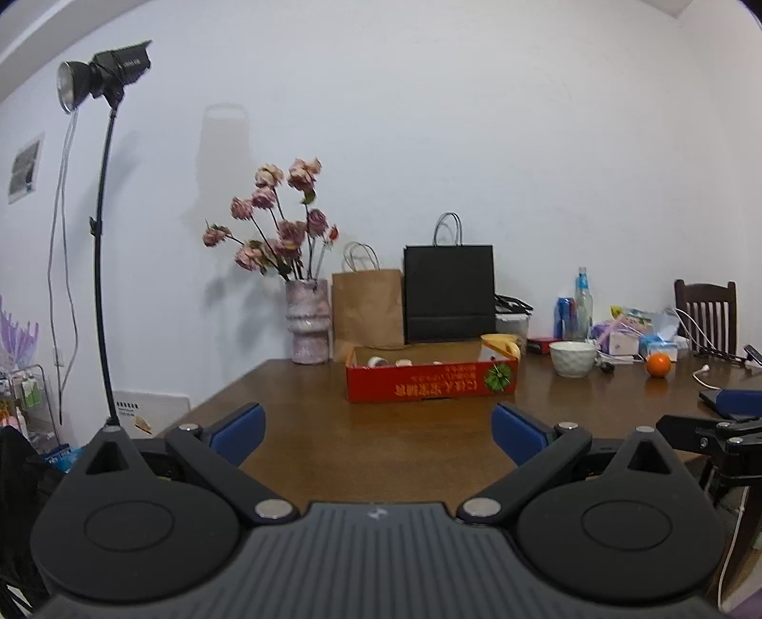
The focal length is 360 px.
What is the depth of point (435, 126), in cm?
104.8
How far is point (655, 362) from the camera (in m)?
0.637
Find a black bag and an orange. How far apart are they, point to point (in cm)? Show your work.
Black bag: pixel (448, 297), depth ~ 98.7 cm
Orange: pixel (657, 364), depth ~ 63.1 cm
Difference across the image ~ 47.9 cm
Depth difference = 98.7 - 63.1 = 35.6 cm
Straight-line distance = sqrt(difference across the image**2 + depth difference**2) = sqrt(47.9**2 + 35.6**2) = 59.7 cm
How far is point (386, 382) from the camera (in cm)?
64.9
